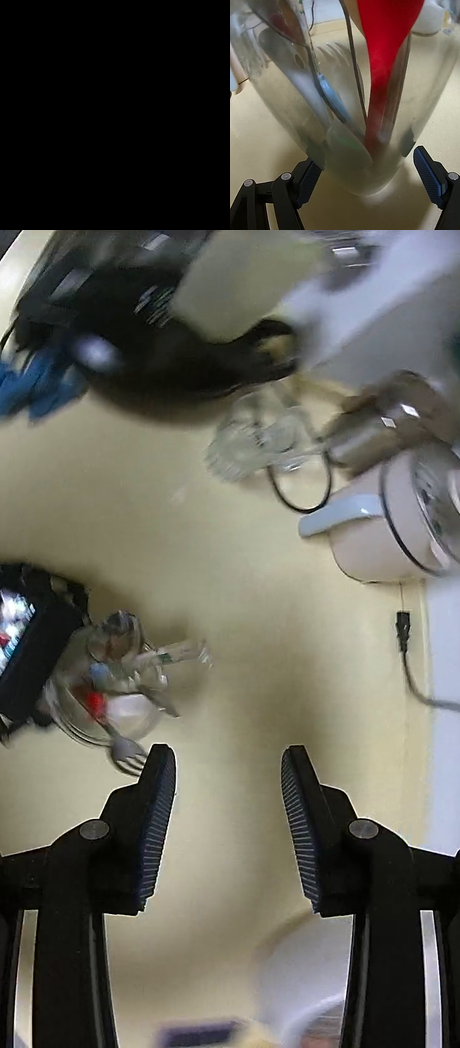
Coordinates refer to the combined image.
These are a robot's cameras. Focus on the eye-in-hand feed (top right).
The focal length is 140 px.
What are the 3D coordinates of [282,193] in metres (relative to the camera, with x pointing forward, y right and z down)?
(0.065, -0.036, 0.043)

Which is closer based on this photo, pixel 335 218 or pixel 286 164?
pixel 335 218

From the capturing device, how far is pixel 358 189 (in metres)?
0.126

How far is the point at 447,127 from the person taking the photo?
154mm

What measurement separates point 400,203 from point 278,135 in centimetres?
17.2

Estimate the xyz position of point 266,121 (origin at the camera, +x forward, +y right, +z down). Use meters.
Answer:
(0.209, -0.128, 0.012)

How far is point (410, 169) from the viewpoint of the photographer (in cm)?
13.1

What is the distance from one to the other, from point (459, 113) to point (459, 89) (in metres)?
0.069

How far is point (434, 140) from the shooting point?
0.482ft

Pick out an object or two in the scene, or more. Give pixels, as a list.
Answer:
- red spoon (388, 21)
- clear glass jar (437, 82)
- white fork (335, 54)

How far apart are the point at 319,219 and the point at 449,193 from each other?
0.115 metres

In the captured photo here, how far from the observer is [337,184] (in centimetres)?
13.5

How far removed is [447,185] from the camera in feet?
0.196

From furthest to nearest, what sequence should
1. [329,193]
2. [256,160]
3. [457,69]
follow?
[457,69] → [256,160] → [329,193]

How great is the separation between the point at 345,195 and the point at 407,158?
77mm

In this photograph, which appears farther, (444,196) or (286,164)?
(286,164)

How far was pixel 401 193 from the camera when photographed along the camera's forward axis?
117 millimetres

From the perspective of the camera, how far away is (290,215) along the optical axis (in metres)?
0.052
